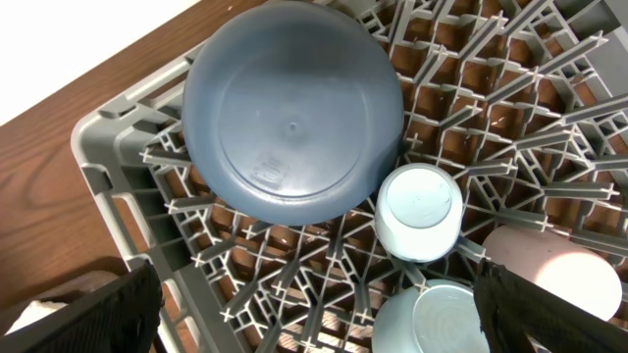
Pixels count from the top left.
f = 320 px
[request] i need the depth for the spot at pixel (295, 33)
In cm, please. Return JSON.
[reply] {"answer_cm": 24.0}
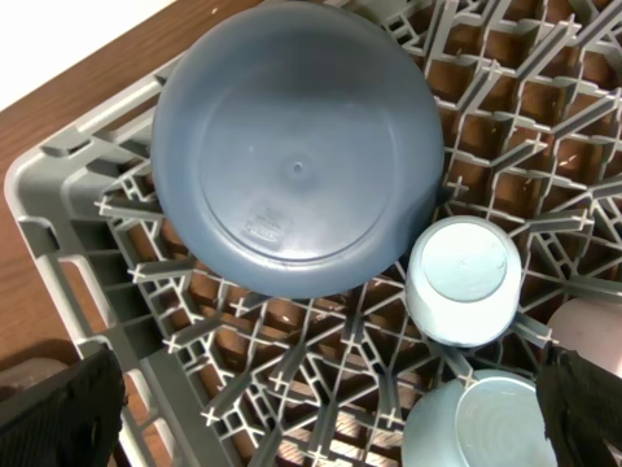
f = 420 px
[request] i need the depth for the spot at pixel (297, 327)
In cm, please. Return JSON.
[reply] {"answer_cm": 35.7}
